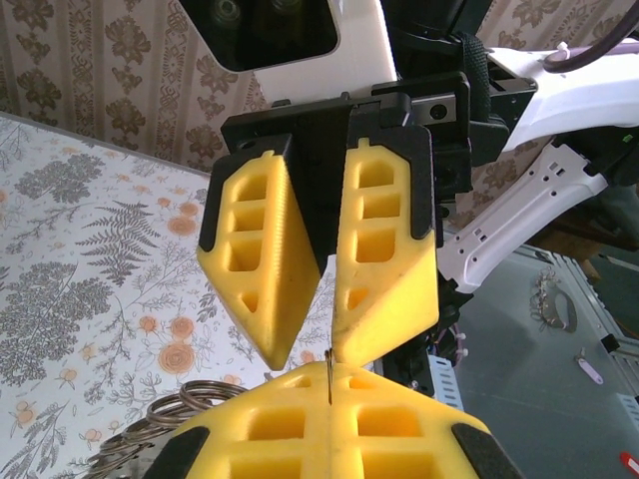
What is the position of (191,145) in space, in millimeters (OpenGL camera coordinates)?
(-249, 180, -733)

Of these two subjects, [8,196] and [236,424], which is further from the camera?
[8,196]

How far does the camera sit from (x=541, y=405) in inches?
23.45

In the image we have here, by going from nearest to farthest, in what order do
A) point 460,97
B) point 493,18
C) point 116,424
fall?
point 460,97
point 116,424
point 493,18

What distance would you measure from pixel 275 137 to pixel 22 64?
73.6 centimetres

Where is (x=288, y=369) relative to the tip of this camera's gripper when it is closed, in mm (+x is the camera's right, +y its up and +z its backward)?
(-46, -128, -394)

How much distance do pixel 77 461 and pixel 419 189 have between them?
40.8cm

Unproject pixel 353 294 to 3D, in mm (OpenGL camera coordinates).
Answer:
(8, -14, -98)

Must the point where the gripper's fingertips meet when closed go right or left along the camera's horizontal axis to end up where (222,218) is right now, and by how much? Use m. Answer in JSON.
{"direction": "left", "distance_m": 0.033}

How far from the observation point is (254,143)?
14.1 centimetres

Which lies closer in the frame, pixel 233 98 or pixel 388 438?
pixel 388 438

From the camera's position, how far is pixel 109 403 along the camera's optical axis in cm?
39.0

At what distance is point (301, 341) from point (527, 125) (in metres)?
0.374

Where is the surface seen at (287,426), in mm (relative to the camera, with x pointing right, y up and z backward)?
(-7, -35, -72)

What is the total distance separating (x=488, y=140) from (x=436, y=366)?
42.9 centimetres

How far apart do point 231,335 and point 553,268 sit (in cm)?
77.7

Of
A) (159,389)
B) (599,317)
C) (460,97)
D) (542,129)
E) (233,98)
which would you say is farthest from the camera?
(599,317)

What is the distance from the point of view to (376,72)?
0.138m

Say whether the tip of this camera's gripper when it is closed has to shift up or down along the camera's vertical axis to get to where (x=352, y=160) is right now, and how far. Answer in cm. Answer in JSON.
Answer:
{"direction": "up", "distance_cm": 5.9}

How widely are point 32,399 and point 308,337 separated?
1.004 feet

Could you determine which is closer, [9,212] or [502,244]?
[502,244]

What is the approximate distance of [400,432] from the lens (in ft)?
0.234

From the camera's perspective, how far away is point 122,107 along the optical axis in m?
0.683

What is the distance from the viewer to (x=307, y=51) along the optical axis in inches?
5.10

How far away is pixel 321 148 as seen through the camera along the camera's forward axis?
0.477 ft

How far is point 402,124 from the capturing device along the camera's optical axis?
0.122 m

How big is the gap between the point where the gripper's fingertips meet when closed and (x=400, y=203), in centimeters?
5.0
